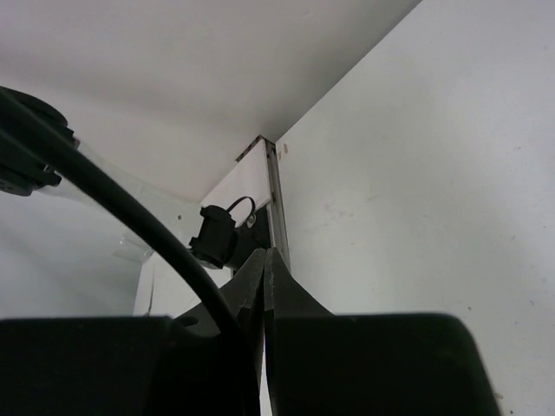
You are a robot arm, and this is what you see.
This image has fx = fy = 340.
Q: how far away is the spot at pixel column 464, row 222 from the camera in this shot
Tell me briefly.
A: It's about 33.9 cm away.
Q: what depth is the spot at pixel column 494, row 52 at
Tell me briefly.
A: That's 38.8 cm.
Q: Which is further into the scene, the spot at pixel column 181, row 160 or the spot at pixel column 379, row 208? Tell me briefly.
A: I think the spot at pixel column 181, row 160.
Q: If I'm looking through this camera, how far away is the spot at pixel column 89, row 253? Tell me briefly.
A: That's 106.6 cm.
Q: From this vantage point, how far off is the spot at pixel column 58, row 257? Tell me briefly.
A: Roughly 106.4 cm.
